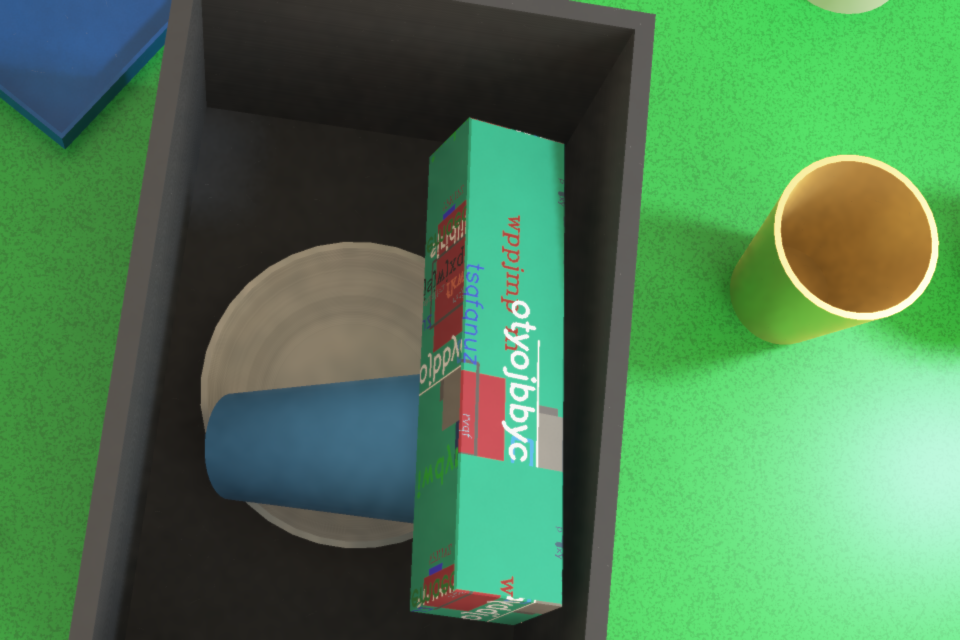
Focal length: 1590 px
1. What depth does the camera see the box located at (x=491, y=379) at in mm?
The box located at (x=491, y=379) has a depth from the camera of 627 millimeters.
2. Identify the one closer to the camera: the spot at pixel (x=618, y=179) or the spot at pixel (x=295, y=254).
Of the spot at pixel (x=618, y=179) and the spot at pixel (x=295, y=254), the one in front from the camera's view is the spot at pixel (x=618, y=179).
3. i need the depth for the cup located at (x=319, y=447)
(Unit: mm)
From the viewpoint of this photo, the cup located at (x=319, y=447) is 677 millimeters away.
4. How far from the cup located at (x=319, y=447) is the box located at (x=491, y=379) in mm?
Between the box located at (x=491, y=379) and the cup located at (x=319, y=447), the distance is 94 millimeters.
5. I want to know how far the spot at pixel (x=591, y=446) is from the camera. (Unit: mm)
The estimated depth of the spot at pixel (x=591, y=446) from the camera is 645 millimeters.
